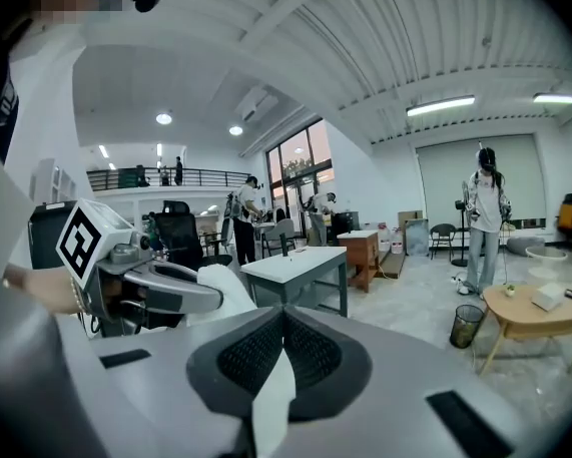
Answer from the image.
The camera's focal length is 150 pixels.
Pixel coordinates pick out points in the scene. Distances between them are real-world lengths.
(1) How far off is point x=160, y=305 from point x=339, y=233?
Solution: 395 cm
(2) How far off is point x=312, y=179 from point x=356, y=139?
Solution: 266 cm
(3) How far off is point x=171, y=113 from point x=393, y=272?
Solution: 757 cm
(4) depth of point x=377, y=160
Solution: 358 cm
